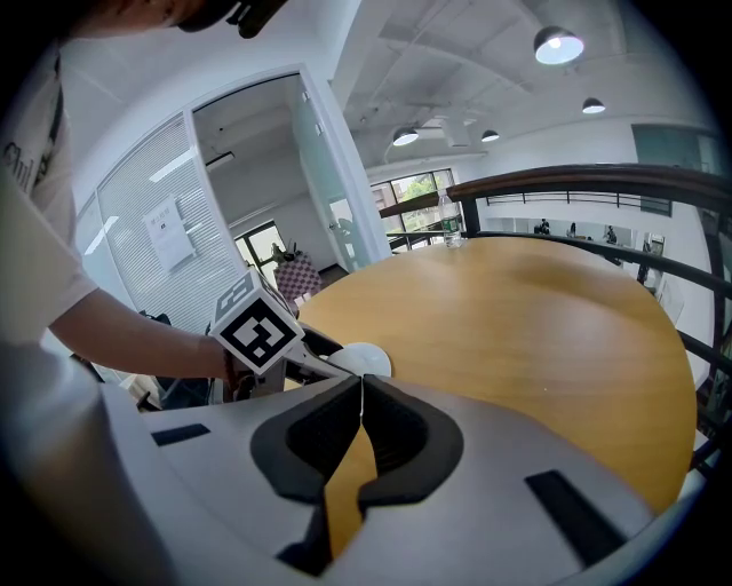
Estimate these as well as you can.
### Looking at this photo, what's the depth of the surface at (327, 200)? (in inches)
65.6 inches

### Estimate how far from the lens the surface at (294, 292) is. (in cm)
269.3 centimetres

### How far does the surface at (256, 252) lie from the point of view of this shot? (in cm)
358.6 centimetres

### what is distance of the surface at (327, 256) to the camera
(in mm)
4169 millimetres

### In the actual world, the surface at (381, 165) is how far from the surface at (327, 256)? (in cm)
262.7 centimetres

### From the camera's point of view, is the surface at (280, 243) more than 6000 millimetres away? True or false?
False

